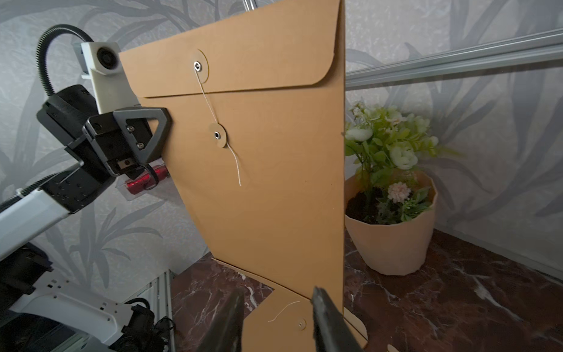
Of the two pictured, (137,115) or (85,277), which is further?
(85,277)

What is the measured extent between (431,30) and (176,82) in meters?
0.462

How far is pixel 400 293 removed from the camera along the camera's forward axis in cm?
45.7

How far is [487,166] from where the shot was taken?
0.429 meters

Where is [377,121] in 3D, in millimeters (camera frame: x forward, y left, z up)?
(432, -199, 106)

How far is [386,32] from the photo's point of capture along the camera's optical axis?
1.489ft

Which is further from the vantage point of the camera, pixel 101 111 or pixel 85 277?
pixel 85 277

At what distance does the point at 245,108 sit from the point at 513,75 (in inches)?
17.71

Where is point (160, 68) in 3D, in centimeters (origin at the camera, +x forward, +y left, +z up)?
(19.6, 11.7, 9.7)

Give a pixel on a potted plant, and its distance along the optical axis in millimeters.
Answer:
(393, 189), 437 millimeters

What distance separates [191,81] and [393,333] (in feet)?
1.722

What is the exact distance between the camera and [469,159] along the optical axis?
17.62 inches

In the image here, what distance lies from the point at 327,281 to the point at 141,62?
284 mm

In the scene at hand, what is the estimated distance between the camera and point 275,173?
0.583 ft

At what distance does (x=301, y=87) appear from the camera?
13.4 cm

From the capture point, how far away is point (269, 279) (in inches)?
10.82

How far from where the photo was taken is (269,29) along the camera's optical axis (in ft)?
0.416

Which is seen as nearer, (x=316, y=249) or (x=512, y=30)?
(x=316, y=249)
